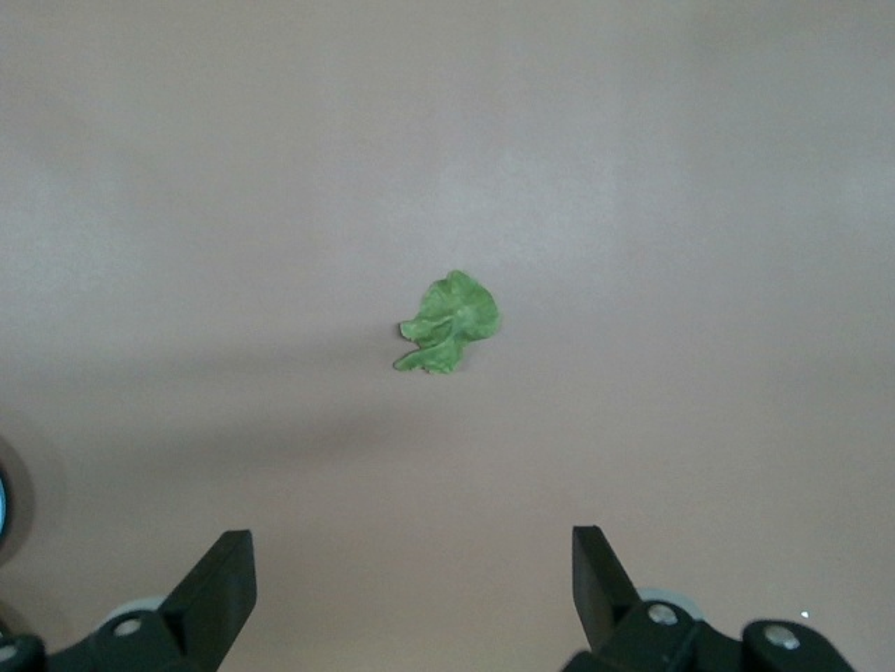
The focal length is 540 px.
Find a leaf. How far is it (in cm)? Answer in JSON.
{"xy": [457, 314], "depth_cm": 58.8}
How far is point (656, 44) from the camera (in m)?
0.58
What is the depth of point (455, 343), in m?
0.59
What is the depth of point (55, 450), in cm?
59.5
